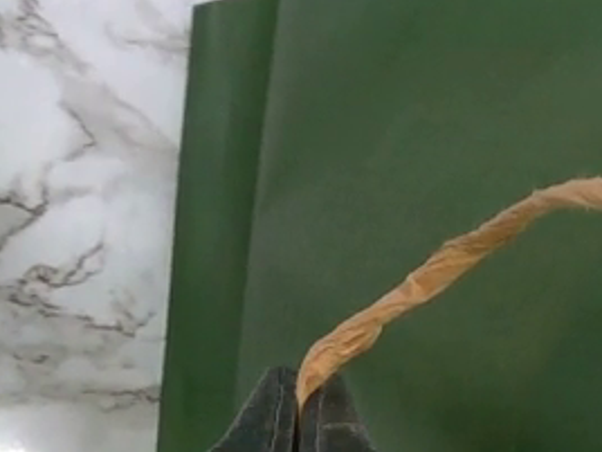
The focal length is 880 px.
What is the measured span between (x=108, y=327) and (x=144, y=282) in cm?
2.0

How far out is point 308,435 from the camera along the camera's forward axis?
0.110 m

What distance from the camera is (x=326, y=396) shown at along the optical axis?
0.414 feet

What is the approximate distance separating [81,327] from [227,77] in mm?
100

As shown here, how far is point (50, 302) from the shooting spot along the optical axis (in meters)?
0.302

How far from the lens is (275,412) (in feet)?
0.389

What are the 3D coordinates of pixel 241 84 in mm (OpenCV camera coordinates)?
(-18, -44, 279)

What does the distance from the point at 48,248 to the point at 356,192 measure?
0.128 m

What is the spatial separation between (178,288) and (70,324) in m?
0.039

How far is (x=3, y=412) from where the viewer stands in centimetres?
29.6

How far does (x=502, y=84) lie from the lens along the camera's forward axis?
0.185m

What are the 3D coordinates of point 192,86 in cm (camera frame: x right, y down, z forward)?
(-3.8, -4.8, 31.3)

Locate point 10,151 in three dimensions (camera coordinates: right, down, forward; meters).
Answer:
(-0.094, -0.023, 0.290)

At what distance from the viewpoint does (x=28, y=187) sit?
0.965ft

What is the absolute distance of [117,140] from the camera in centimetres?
30.9

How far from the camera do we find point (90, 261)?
1.011 ft
